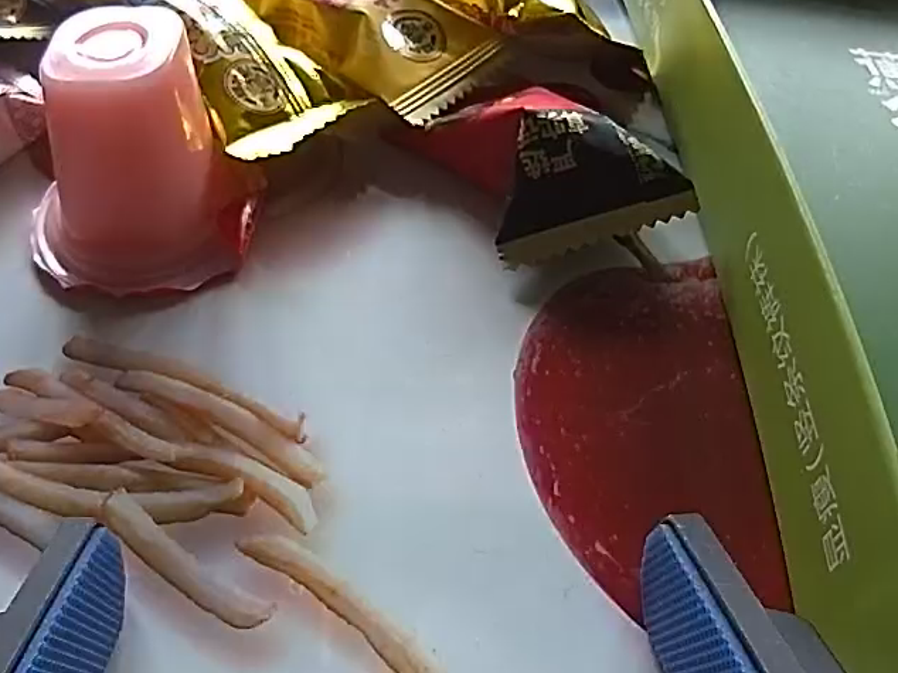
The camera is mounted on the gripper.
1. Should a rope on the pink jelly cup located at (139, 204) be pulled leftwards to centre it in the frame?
no
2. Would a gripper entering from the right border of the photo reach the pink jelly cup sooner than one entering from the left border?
no
